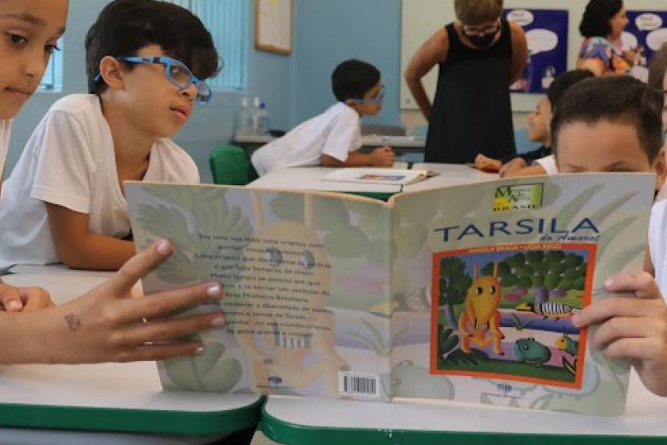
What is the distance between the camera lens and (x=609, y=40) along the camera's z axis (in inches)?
189

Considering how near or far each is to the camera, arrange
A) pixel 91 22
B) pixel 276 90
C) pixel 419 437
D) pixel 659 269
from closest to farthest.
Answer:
pixel 419 437
pixel 659 269
pixel 91 22
pixel 276 90

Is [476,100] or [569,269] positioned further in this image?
[476,100]

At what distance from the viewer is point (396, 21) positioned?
631cm

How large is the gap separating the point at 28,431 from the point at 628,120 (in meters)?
1.28

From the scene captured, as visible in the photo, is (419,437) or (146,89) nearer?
(419,437)

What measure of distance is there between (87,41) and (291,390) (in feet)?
4.07

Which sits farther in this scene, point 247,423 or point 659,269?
point 659,269

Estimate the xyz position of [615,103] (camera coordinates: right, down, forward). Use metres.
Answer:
(0.53, -0.22, 1.86)

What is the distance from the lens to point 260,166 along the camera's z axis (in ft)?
14.3

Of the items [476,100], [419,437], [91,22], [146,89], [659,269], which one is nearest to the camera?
[419,437]

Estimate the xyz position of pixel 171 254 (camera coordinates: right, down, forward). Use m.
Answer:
(-0.16, 0.03, 0.95)

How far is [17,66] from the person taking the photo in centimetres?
127

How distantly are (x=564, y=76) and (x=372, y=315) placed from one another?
262cm

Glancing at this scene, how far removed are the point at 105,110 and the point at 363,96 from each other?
2607mm

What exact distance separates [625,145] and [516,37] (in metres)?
2.46

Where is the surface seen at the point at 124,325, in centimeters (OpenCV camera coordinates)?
(-21, 10, 99)

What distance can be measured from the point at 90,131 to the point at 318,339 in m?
1.02

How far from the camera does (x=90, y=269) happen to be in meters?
1.80

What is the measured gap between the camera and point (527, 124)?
621 cm

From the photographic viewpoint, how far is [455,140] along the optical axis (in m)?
4.33

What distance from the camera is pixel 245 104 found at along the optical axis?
524 centimetres

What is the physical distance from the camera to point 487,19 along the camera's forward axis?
3.96 metres
